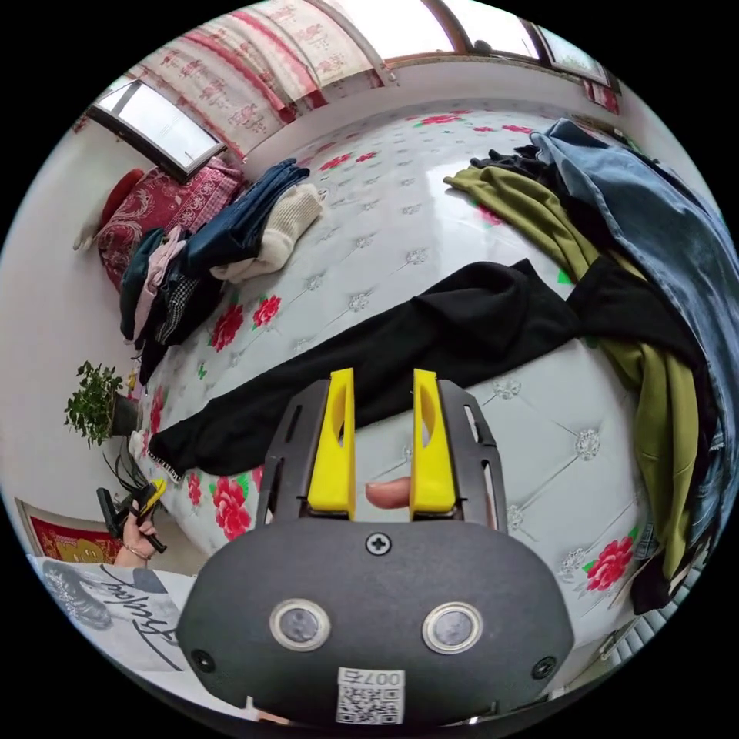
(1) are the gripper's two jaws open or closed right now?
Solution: open
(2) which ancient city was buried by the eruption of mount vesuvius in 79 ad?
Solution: pompeii was buried by that eruption, along with nearby towns like herculaneum.
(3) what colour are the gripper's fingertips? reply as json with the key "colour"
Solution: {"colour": "yellow"}
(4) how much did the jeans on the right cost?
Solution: can't tell from the photo
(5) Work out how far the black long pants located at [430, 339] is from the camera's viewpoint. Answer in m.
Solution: 0.252
